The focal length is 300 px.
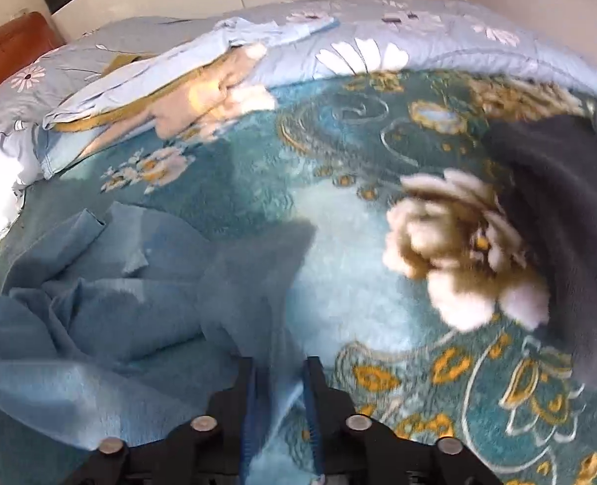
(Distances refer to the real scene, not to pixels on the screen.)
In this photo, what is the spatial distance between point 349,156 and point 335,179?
0.136 feet

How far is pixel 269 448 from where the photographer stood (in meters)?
0.152

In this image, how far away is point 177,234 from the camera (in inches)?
10.69

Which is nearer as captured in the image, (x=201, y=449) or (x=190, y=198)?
(x=201, y=449)

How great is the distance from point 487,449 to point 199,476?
6.93 inches

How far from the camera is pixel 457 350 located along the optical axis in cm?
17.0

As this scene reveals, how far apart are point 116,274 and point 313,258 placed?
184mm

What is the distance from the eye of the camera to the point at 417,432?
0.145 m

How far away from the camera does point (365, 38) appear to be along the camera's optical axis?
1.415 ft

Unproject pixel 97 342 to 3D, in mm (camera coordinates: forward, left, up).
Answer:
(197, 164, -76)

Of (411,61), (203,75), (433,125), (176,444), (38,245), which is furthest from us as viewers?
(411,61)

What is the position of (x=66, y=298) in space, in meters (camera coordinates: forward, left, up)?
(0.213, 0.211, -0.043)

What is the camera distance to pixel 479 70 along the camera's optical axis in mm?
421

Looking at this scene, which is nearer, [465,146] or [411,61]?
[465,146]

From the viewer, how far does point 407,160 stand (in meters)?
0.294

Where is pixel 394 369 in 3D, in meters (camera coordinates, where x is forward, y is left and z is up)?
(0.172, -0.062, -0.078)

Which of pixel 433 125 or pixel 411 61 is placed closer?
pixel 433 125

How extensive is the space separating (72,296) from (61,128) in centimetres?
42.6

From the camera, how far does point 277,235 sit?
0.257 m

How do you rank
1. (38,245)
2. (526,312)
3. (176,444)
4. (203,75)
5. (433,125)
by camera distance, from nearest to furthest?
(176,444), (526,312), (38,245), (433,125), (203,75)

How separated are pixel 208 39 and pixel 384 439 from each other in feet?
2.080

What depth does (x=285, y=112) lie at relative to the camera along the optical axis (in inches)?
15.68

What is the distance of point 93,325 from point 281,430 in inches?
6.99
